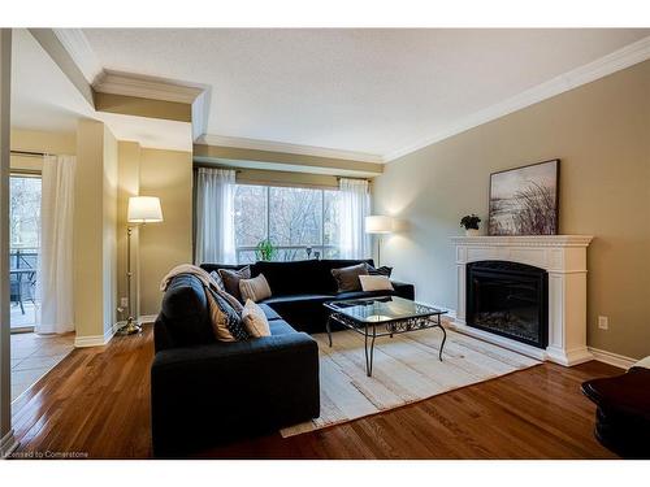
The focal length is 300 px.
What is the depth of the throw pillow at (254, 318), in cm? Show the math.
Edges: (247, 299), (263, 337)
Actual size ≈ 26.2 cm
Size in pixels = √((263 - 247)² + (337 - 299)²) = 41 px
Distance = focal length · actual size / size in pixels = 300 · 26.2 / 41 = 191.7 cm
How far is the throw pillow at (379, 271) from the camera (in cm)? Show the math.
Edges: (367, 269), (392, 272)
Actual size ≈ 36.7 cm
Size in pixels = √((392 - 367)² + (272 - 269)²) = 25 px
Distance = focal length · actual size / size in pixels = 300 · 36.7 / 25 = 440.4 cm
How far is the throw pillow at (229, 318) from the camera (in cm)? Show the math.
Edges: (210, 289), (223, 342)
Actual size ≈ 33.1 cm
Size in pixels = √((223 - 210)² + (342 - 289)²) = 55 px
Distance = focal length · actual size / size in pixels = 300 · 33.1 / 55 = 180.5 cm
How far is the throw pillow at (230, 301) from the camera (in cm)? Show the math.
Edges: (218, 290), (242, 313)
Actual size ≈ 26.6 cm
Size in pixels = √((242 - 218)² + (313 - 290)²) = 33 px
Distance = focal length · actual size / size in pixels = 300 · 26.6 / 33 = 241.8 cm
